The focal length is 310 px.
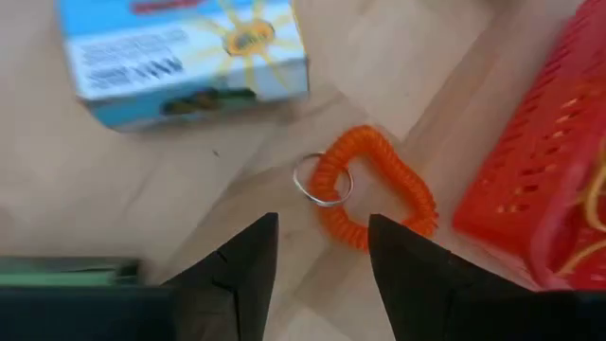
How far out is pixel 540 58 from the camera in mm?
144

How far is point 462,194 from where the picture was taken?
13.5cm

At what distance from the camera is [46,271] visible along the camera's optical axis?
9.0cm

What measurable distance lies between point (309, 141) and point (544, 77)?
0.342 ft

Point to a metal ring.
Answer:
(325, 204)

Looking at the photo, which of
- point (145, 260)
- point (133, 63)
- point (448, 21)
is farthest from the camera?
point (448, 21)

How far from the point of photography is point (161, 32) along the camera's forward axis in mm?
97

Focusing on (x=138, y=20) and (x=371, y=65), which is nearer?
(x=138, y=20)

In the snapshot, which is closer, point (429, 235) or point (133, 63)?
point (133, 63)

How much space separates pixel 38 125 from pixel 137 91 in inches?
2.12

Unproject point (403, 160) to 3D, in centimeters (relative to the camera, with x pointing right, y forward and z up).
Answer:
(4.5, 13.2, 0.5)

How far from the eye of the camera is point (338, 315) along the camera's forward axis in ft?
0.407

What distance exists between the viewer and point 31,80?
0.116 metres

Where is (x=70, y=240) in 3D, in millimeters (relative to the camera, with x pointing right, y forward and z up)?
(-85, 114, -25)

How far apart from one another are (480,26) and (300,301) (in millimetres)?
147

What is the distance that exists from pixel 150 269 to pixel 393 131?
0.113 m

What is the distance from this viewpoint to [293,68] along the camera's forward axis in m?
0.102

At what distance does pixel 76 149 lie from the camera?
116 mm

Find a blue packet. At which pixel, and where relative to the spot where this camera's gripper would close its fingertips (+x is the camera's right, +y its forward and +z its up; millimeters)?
(181, 51), offset (-48, -12, 57)
